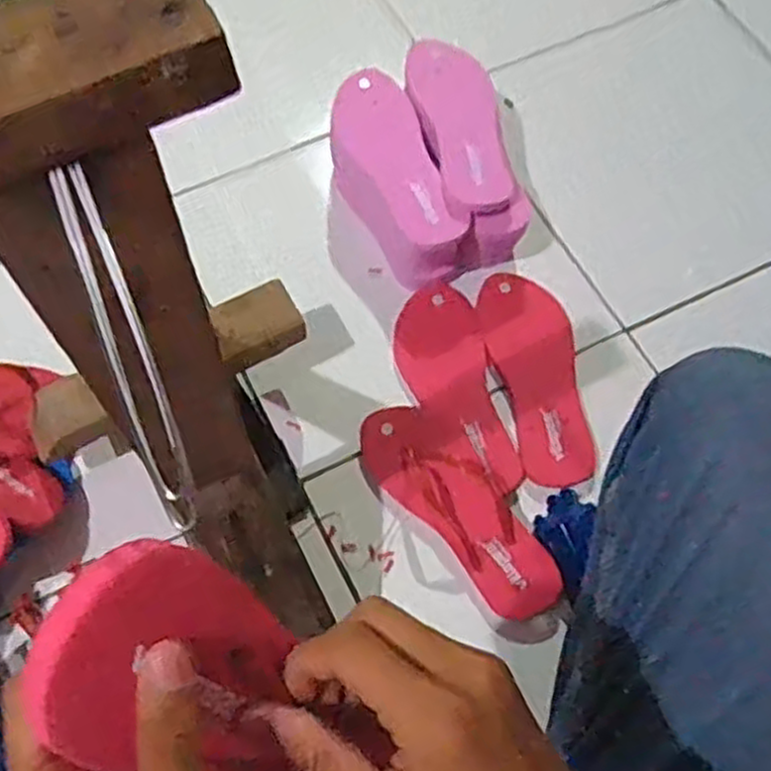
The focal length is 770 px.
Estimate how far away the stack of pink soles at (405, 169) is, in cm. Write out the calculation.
Edges: (349, 75), (450, 279)
Physical size ≈ 25.7 cm
Apparent size = √((450 − 349)² + (279 − 75)²) = 228 px
Depth = focal length × physical size ÷ apparent size = 770 × 25.7 ÷ 228 = 86.8 cm
